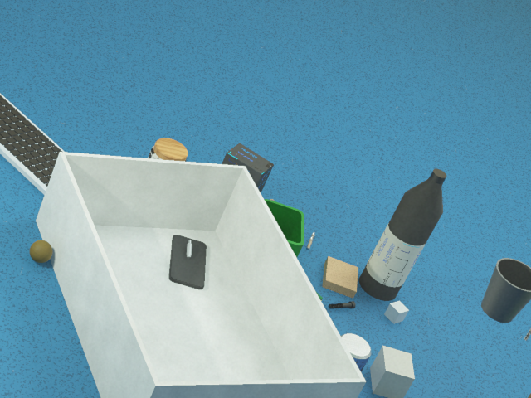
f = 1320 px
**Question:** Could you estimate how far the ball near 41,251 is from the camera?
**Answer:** 2.44 metres

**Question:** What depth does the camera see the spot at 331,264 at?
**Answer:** 2.78 metres

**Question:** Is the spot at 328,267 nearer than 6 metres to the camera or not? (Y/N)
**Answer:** Y

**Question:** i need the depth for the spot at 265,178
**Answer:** 2.77 metres

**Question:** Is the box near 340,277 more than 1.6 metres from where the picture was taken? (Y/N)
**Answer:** Y

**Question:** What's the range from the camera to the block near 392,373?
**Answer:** 2.49 metres

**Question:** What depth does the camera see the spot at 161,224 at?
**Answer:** 2.68 metres

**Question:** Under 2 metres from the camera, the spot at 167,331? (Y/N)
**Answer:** N

